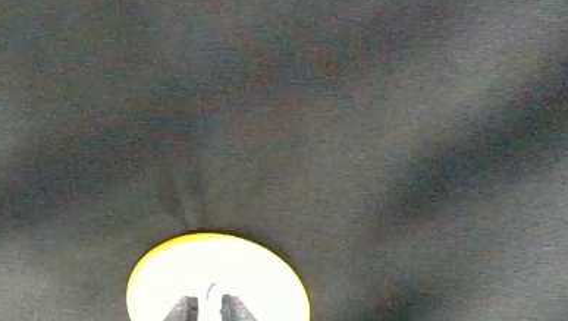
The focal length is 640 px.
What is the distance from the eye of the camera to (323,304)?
140 mm

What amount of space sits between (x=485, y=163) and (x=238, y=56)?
0.165 ft

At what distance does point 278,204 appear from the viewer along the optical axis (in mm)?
133

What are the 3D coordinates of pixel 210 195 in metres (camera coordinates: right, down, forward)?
(-0.016, 0.008, 0.133)

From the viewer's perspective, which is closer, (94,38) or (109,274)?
(94,38)

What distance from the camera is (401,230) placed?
0.131 meters

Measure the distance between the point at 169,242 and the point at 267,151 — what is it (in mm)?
31

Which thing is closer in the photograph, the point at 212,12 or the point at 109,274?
the point at 212,12

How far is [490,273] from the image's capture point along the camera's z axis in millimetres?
127

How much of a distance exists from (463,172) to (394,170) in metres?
0.013

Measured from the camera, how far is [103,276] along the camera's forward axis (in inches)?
5.60

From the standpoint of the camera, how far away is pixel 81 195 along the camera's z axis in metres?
0.135

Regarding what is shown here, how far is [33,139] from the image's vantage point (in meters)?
0.131

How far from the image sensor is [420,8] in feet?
0.379

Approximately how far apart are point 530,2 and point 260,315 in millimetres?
82

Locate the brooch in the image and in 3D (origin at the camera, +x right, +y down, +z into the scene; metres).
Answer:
(253,279), at (-0.007, 0.027, 0.140)

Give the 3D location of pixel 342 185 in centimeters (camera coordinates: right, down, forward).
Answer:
(1.1, 0.5, 13.0)
